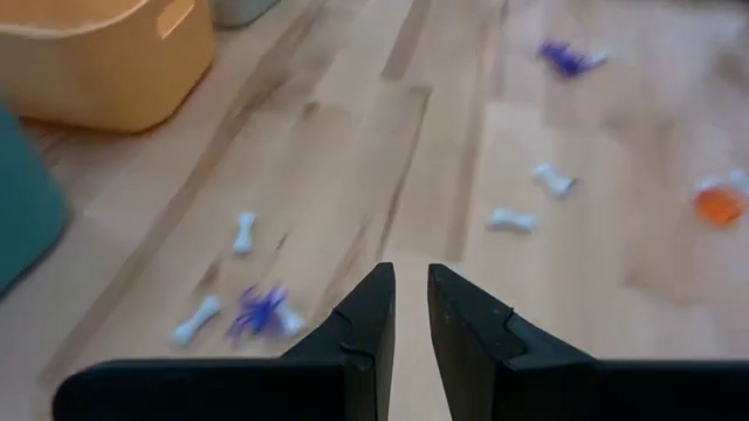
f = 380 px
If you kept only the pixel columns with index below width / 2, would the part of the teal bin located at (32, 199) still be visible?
yes
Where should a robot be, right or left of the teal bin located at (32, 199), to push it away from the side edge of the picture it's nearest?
left
